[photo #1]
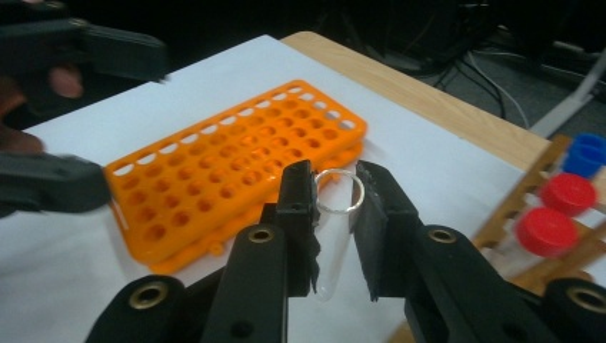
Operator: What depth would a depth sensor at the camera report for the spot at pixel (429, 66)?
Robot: 1587 millimetres
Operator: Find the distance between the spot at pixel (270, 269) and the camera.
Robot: 60 millimetres
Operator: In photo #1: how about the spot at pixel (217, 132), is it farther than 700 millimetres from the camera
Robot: Nope
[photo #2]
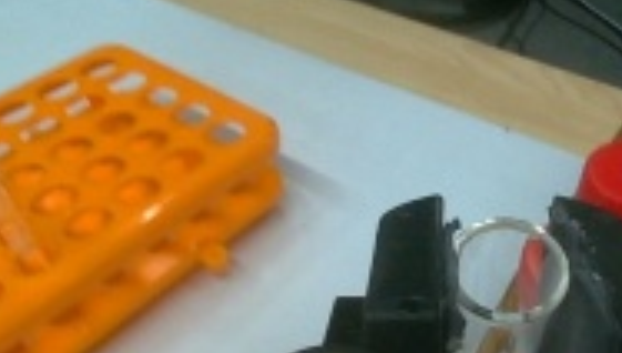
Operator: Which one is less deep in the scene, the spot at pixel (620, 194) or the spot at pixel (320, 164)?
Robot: The spot at pixel (620, 194)
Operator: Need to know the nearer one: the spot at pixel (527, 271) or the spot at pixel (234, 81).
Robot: The spot at pixel (527, 271)
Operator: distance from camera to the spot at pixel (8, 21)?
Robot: 518 millimetres
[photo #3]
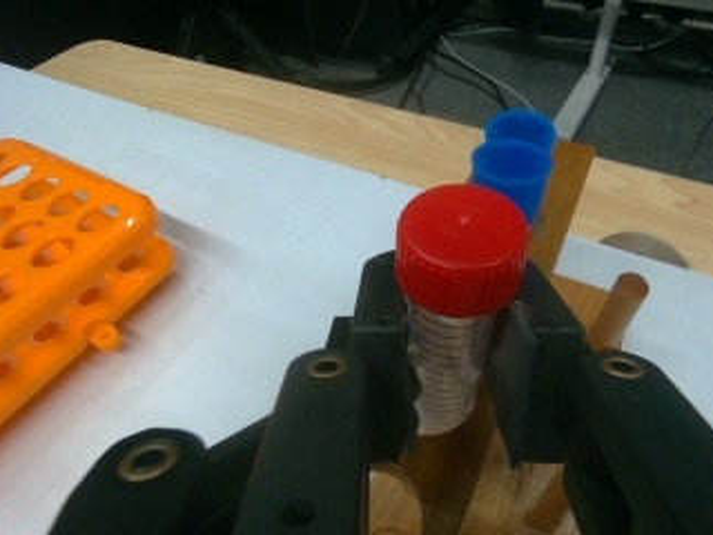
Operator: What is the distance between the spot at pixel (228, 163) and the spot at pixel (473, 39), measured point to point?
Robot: 1650 millimetres
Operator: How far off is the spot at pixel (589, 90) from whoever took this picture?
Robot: 1365 millimetres
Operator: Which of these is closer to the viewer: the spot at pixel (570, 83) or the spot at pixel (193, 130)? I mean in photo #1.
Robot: The spot at pixel (193, 130)
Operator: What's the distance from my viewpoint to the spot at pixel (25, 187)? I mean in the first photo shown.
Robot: 106 millimetres
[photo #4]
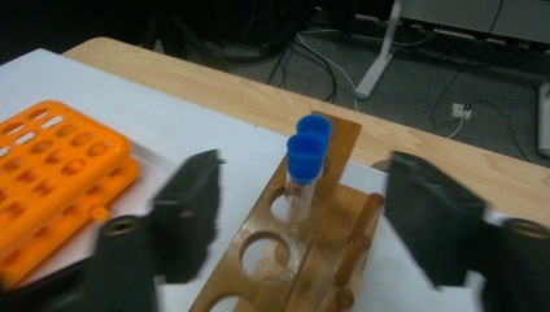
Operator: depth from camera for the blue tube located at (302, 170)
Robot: 119 millimetres
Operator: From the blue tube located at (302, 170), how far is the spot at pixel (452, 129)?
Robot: 1309 millimetres
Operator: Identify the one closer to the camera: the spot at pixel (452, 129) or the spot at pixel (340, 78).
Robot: The spot at pixel (452, 129)
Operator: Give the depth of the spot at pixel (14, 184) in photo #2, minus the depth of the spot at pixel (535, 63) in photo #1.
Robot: -1048 millimetres
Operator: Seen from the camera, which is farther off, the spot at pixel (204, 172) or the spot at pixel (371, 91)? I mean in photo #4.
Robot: The spot at pixel (371, 91)
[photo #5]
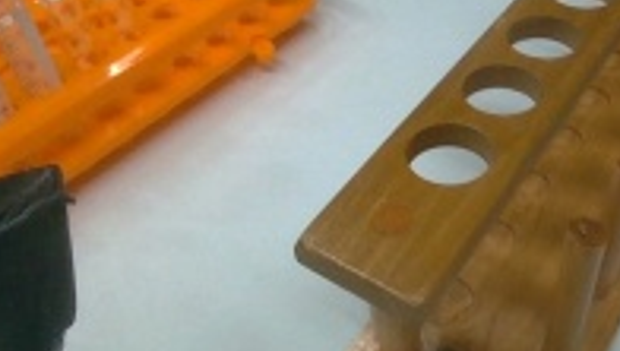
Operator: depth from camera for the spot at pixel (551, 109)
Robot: 184 millimetres
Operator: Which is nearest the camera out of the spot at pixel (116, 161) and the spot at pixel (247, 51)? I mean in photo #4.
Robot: The spot at pixel (116, 161)
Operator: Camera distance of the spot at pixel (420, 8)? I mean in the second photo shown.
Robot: 1657 millimetres
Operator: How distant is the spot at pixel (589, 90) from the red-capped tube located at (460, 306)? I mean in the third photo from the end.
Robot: 1546 millimetres
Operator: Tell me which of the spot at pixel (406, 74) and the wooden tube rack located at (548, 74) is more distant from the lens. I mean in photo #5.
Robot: The spot at pixel (406, 74)
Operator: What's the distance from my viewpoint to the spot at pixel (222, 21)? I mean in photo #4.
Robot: 1398 millimetres
